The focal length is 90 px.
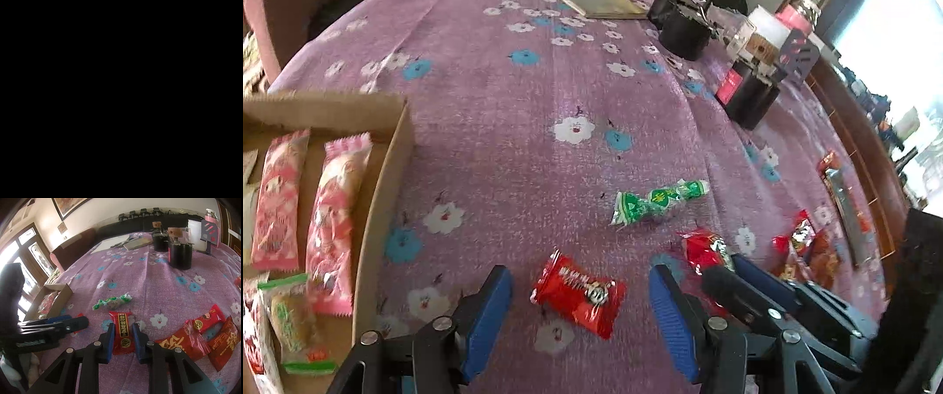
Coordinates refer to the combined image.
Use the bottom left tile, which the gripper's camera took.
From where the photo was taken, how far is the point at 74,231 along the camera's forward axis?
1478mm

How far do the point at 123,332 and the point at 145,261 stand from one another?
185 mm

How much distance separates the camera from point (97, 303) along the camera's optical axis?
16.6 cm

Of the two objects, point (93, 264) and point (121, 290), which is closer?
point (121, 290)

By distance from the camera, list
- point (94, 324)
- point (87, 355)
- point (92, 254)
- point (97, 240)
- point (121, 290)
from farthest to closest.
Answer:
1. point (97, 240)
2. point (92, 254)
3. point (121, 290)
4. point (94, 324)
5. point (87, 355)

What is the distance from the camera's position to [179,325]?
0.11m

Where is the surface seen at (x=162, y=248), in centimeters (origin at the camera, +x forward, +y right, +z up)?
(23.1, 12.0, 16.0)

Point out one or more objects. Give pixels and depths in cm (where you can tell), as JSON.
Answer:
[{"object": "pink flask", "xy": [210, 214]}, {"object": "long red snack bar", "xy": [122, 332], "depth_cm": 11.3}, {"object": "green wrapped snack", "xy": [112, 302], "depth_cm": 15.4}, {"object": "cardboard box", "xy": [63, 294], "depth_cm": 20.8}]

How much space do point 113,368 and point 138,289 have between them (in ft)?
0.45

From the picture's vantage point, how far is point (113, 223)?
112.6 cm

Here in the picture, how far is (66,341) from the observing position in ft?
0.48

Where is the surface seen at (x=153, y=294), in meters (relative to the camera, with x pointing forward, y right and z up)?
(0.151, 0.053, 0.011)

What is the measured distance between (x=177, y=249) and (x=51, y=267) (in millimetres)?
3508

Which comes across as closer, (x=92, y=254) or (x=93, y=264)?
(x=93, y=264)

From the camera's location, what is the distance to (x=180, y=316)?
116mm

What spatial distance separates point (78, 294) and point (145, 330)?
19.4 centimetres

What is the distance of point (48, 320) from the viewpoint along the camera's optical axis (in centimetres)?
12.5

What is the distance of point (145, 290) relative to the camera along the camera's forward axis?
0.16 metres
